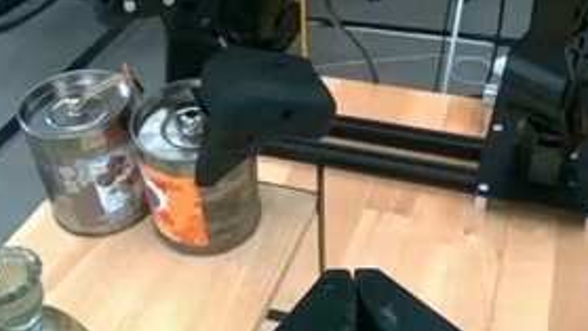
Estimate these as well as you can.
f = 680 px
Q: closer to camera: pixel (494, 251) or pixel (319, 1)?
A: pixel (494, 251)
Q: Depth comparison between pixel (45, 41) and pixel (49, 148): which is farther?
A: pixel (45, 41)
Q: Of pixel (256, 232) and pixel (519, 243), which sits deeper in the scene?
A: pixel (519, 243)
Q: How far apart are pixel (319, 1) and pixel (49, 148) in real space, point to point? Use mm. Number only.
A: 2657
